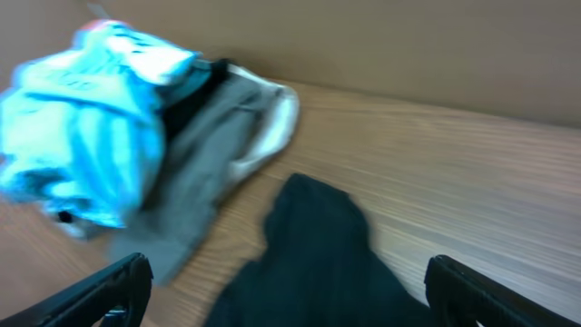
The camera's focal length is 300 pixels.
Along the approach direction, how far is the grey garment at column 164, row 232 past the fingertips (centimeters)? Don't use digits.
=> nineteen centimetres
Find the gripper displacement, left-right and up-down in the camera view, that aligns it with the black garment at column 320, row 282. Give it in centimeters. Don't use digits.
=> three centimetres to the right, fourteen centimetres down
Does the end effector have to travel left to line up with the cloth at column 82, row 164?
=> yes
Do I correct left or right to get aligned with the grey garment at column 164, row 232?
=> left
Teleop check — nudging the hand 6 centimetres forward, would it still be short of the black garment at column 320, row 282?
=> yes
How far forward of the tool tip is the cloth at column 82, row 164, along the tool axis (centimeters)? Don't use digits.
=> fifteen centimetres
